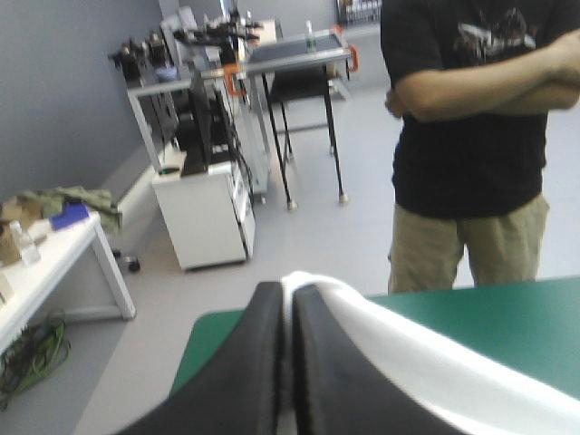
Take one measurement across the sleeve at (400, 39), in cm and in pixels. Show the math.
True size ≈ 9.5 cm
Opposite edges: (381, 45), (433, 31)
Size in pixels = sqrt((433 - 381)^2 + (45 - 31)^2) = 54 px
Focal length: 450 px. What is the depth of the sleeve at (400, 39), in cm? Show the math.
Distance from the camera = focal length * true size / size in pixels = 450 * 9.5 / 54 = 79.2 cm
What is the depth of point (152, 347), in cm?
200.4
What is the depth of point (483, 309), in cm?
80.9
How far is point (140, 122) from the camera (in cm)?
291.5
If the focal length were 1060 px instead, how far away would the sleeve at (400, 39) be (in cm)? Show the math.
Distance from the camera = focal length * true size / size in pixels = 1060 * 9.5 / 54 = 186.5 cm
